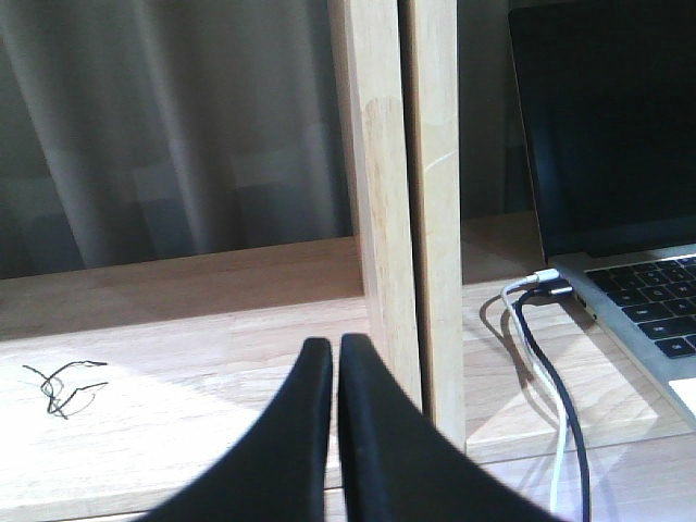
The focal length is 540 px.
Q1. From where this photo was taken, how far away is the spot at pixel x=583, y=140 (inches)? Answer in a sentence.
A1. In this image, the depth of the spot at pixel x=583, y=140 is roughly 18.3 inches.

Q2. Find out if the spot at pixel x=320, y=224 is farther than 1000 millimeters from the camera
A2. Nope

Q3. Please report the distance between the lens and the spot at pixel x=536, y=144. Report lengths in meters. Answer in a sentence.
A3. The distance from the camera to the spot at pixel x=536, y=144 is 0.466 meters.

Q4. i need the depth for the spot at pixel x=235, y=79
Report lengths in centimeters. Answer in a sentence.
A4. The spot at pixel x=235, y=79 sits 58.2 centimeters from the camera.

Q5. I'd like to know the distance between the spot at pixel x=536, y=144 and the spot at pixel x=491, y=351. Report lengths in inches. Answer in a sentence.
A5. In the real scene, the spot at pixel x=536, y=144 and the spot at pixel x=491, y=351 are separated by 7.6 inches, point to point.

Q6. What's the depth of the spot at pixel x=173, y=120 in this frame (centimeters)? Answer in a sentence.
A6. The spot at pixel x=173, y=120 sits 59.2 centimeters from the camera.

